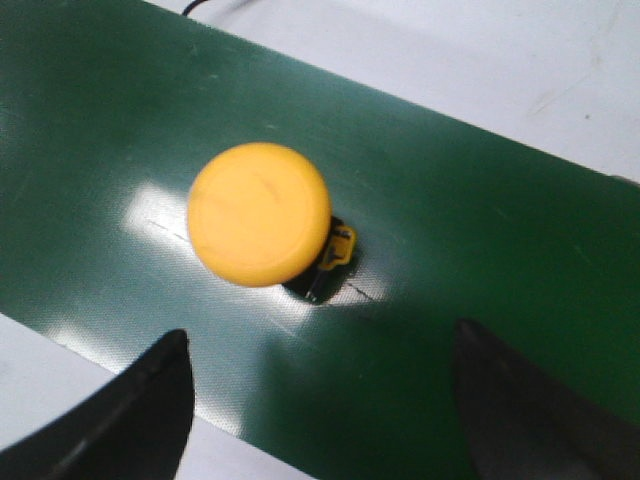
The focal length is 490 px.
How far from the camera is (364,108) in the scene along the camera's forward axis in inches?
8.04

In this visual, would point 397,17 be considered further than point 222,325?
Yes

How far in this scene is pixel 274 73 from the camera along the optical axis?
21.0 centimetres

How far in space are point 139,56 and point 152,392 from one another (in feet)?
0.565

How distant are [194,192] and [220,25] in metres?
0.201

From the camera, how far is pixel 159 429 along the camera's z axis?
9.3 centimetres

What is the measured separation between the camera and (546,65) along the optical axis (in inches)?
10.79

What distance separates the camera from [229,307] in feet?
0.637

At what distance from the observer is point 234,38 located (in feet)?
0.704

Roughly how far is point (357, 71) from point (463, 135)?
10.4cm

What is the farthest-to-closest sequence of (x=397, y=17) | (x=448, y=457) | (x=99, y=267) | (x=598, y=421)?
(x=397, y=17) > (x=99, y=267) > (x=448, y=457) > (x=598, y=421)

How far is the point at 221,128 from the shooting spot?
0.208m

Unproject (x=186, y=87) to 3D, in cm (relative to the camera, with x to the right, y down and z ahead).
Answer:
(-5.6, -6.1, 21.3)

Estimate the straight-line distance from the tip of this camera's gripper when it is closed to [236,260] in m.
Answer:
0.033

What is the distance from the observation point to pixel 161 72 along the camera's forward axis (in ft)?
0.705

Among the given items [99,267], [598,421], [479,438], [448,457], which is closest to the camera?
[598,421]

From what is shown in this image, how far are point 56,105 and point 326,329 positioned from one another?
0.496 ft

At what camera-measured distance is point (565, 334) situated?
183 mm

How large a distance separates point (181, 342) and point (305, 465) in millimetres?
102

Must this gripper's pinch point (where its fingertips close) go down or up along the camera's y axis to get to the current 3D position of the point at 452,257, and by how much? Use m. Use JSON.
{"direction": "up", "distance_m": 0.021}

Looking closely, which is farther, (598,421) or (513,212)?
(513,212)

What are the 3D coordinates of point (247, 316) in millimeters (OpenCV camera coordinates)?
(-27, 34, 193)

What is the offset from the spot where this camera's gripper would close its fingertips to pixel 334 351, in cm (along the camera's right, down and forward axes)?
(0.4, 1.5, 7.2)

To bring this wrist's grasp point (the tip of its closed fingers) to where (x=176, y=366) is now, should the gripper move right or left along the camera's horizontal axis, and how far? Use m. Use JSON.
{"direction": "left", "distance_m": 0.032}

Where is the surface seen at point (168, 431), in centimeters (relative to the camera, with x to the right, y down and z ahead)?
(-2.9, 4.0, 9.7)

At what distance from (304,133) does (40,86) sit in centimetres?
12.0

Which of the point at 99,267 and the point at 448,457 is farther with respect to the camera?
the point at 99,267
